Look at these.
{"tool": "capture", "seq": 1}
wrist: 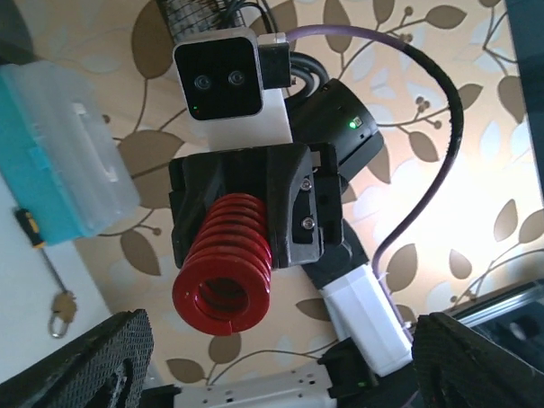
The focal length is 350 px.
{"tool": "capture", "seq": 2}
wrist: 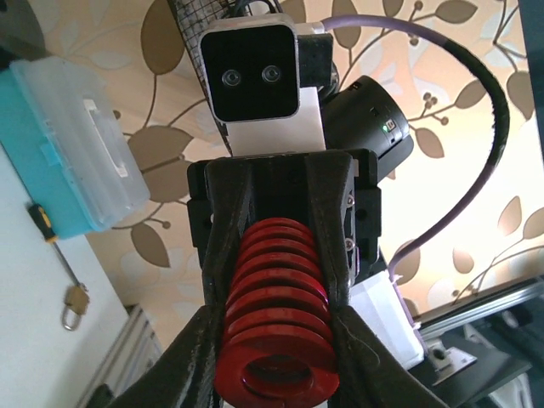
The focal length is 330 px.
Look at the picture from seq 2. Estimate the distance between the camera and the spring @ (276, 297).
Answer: roughly 8.1 cm
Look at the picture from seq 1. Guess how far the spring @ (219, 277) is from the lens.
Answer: roughly 10.2 cm
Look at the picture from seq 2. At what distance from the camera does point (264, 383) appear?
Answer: roughly 7.9 cm
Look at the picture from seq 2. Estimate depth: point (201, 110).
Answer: roughly 62.9 cm
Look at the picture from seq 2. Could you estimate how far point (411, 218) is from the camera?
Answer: roughly 72.7 cm
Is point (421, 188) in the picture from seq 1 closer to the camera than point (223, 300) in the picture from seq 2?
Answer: no
